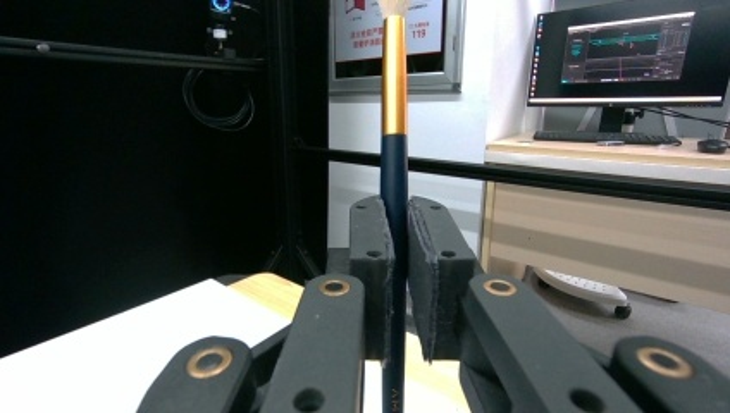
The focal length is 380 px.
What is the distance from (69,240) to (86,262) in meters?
0.084

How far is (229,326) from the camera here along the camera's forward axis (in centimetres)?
44.5

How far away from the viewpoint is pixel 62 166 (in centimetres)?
105.2

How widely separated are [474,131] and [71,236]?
1289 millimetres

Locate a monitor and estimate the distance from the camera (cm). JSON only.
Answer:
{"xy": [632, 61], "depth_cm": 130.2}

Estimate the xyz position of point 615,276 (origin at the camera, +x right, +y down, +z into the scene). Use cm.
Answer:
(76.9, 21.5, 113.8)

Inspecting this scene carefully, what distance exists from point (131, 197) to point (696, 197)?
1.476 m

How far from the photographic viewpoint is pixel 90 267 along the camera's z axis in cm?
113.6

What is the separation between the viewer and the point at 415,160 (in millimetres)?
1126

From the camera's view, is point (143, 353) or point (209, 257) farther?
point (209, 257)

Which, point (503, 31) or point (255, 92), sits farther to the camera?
point (255, 92)

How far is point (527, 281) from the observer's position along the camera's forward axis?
5.911ft

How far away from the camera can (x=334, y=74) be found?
1626mm

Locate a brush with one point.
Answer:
(395,155)

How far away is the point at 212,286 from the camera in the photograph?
542mm

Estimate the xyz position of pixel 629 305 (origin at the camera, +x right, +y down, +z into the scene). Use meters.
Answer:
(1.063, 0.399, 1.489)

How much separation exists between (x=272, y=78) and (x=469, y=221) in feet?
2.925

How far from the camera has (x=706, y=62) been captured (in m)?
1.188
